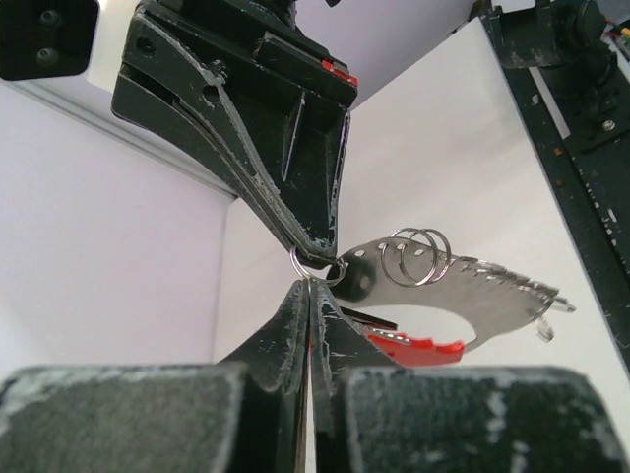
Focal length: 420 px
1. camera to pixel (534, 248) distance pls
Approximately 48.2 centimetres.
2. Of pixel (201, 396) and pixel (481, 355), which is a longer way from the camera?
Pixel (481, 355).
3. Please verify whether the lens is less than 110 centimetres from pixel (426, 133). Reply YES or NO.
YES.
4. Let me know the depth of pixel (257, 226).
Approximately 95.4 centimetres.
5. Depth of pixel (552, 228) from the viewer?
Approximately 47.4 centimetres.
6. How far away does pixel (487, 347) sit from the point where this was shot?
Approximately 47.9 centimetres.
